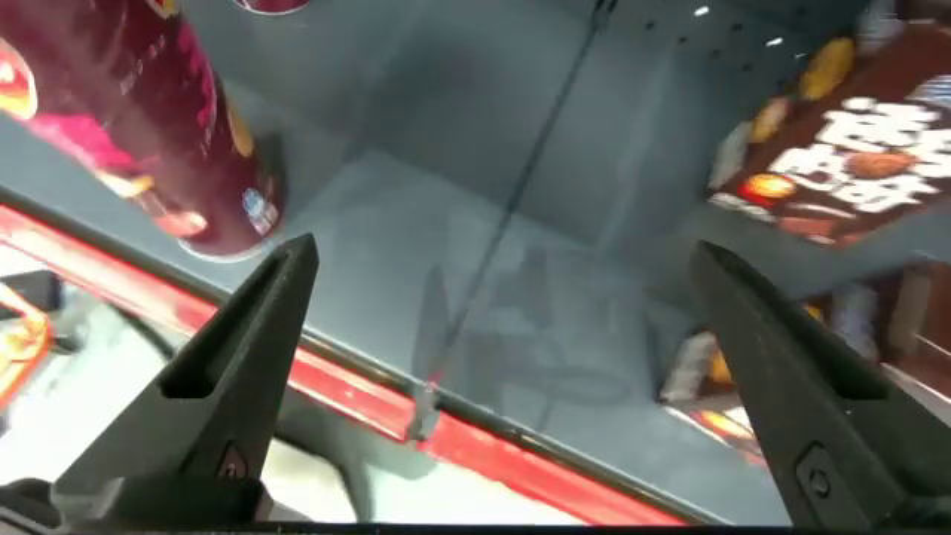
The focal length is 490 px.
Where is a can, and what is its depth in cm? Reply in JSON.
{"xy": [110, 83], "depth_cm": 14.7}
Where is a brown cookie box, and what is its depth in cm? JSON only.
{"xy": [850, 168], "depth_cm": 25.2}
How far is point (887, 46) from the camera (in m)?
0.196
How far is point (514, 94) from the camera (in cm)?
34.1
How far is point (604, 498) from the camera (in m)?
0.266
